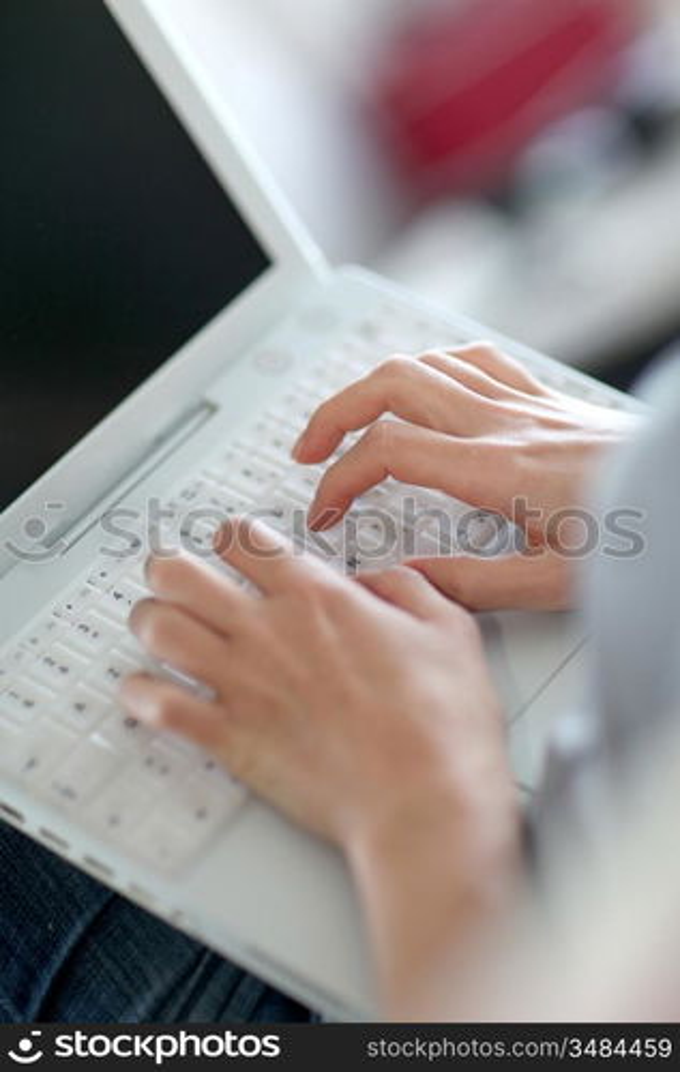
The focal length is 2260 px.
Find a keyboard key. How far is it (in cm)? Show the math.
Pixel: (187, 820)
Edge pixels: (142, 858), (234, 783)
Apparent size = sqrt((234 - 142)^2 + (858 - 783)^2) = 119 px
Real size: about 3.8 cm
Depth = focal length * real size / apparent size = 2260 * 3.8 / 119 = 72.2 cm
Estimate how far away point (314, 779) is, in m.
0.707
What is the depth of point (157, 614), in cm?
74.5
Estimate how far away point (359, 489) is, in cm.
81.4
